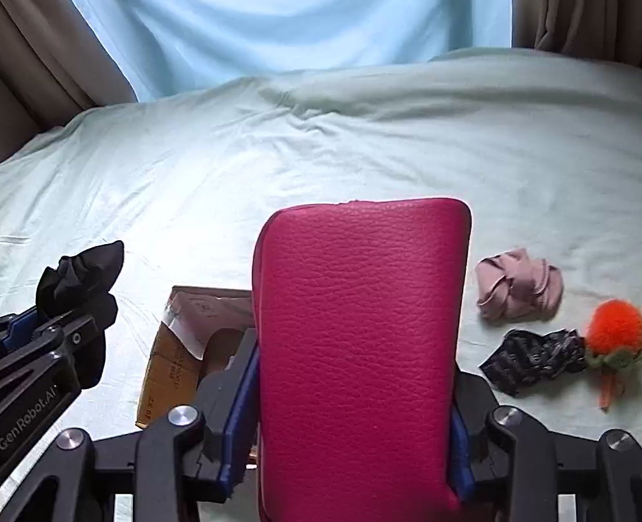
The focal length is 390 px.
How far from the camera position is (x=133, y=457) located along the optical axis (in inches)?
2.73

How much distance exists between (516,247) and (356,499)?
1.456 ft

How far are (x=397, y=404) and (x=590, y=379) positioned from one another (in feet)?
1.28

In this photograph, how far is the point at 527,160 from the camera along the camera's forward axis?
1.671ft

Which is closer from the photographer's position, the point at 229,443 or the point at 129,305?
the point at 229,443

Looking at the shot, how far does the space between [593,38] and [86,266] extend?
0.87 metres

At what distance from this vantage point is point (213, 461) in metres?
0.07

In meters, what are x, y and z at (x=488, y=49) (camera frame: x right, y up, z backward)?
(0.319, 0.405, -0.627)

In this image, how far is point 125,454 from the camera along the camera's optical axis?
70 millimetres

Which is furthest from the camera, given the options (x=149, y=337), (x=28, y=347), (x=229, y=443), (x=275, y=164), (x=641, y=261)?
(x=275, y=164)

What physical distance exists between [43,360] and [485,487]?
155 mm

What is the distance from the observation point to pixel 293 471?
86mm

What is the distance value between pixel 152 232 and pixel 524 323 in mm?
587

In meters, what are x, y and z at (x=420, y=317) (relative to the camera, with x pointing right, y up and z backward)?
(0.022, -0.013, -0.087)

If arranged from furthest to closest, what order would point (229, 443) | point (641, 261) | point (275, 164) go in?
point (275, 164)
point (641, 261)
point (229, 443)

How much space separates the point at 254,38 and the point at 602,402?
108.5 centimetres

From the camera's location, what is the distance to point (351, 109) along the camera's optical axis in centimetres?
65.1

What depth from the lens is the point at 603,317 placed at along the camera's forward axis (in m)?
0.32

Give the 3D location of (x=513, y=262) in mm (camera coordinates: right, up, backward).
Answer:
(215, -4, -405)

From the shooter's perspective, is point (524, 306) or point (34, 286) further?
point (34, 286)

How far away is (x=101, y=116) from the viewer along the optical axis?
939mm

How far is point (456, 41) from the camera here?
0.84 meters

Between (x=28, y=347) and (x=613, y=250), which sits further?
(x=613, y=250)
